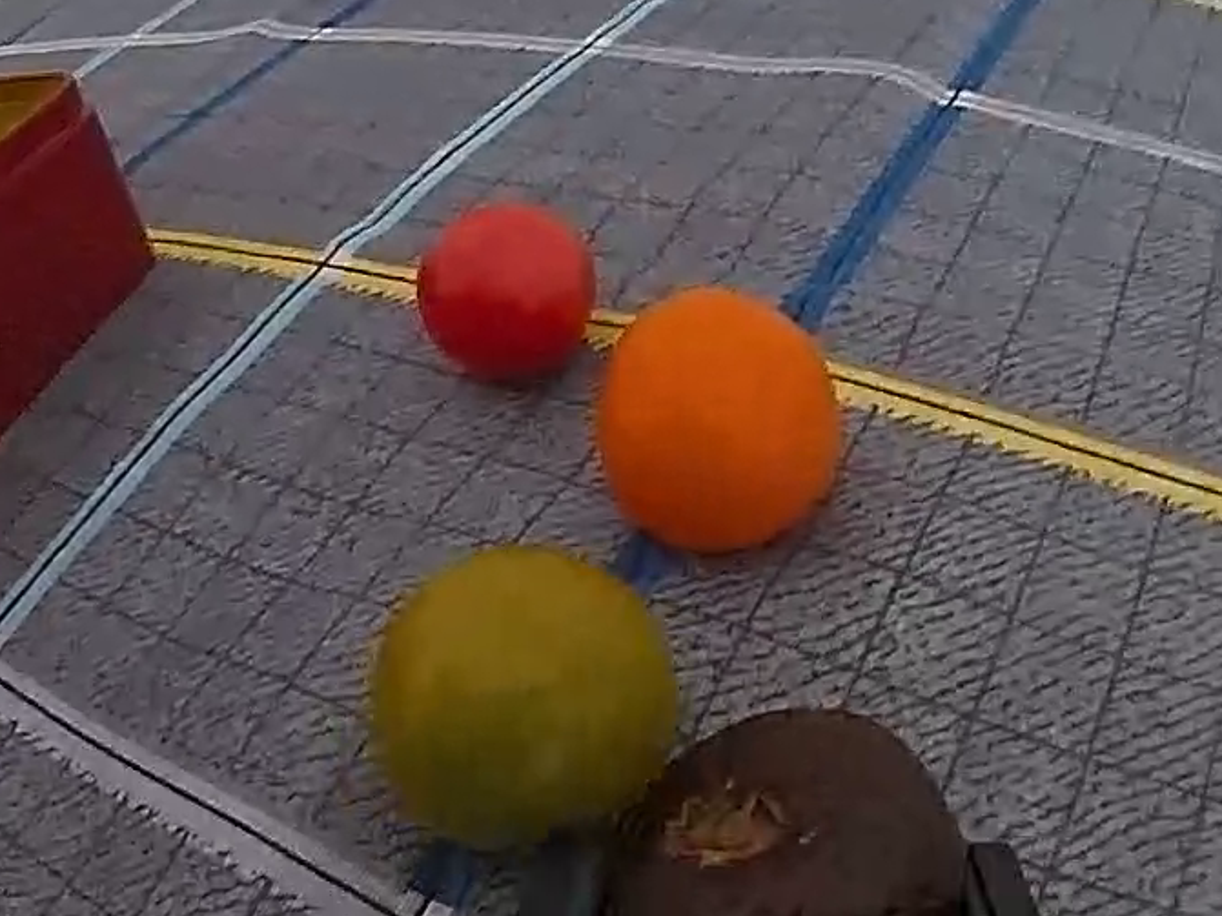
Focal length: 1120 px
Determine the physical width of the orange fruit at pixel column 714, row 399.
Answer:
3.3 cm
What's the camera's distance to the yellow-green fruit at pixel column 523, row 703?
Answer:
11.5 cm
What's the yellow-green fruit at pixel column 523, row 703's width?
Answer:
3.4 cm
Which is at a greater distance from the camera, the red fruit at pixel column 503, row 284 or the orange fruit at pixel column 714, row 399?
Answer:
The red fruit
